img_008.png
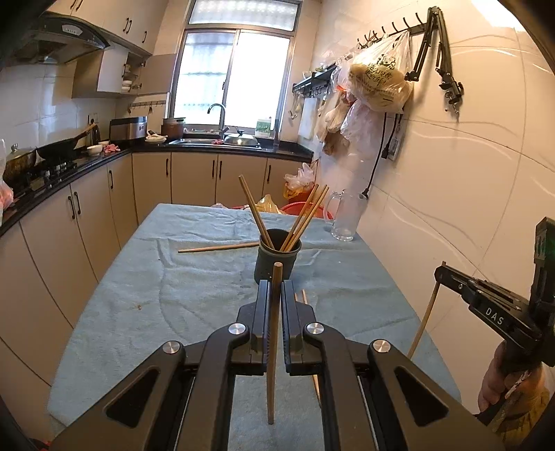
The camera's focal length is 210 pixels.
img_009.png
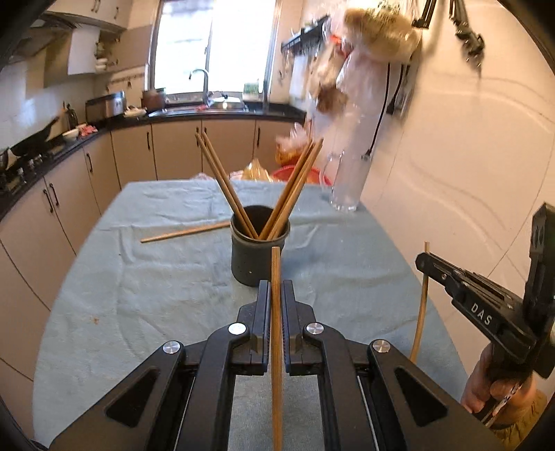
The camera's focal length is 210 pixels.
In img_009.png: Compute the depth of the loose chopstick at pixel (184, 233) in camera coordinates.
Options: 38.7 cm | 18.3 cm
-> 38.7 cm
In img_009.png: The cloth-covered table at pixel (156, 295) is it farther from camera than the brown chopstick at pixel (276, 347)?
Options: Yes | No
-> Yes
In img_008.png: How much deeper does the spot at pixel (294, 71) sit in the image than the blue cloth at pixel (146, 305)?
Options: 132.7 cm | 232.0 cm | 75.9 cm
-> 132.7 cm
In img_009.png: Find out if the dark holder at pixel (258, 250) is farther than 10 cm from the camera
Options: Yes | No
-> Yes
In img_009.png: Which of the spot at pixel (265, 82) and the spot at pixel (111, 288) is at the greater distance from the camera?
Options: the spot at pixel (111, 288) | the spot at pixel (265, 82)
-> the spot at pixel (265, 82)
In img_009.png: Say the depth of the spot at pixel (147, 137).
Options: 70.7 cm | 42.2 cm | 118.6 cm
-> 118.6 cm
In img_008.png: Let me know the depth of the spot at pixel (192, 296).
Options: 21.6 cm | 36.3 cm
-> 36.3 cm
